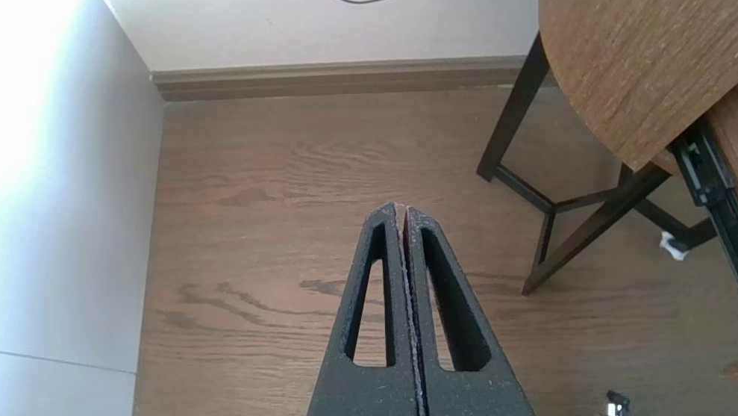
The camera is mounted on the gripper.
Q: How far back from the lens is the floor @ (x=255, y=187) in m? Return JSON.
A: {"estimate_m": 0.847}
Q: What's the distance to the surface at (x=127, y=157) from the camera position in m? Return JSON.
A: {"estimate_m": 0.744}
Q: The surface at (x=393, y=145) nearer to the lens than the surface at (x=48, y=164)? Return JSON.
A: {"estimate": false}
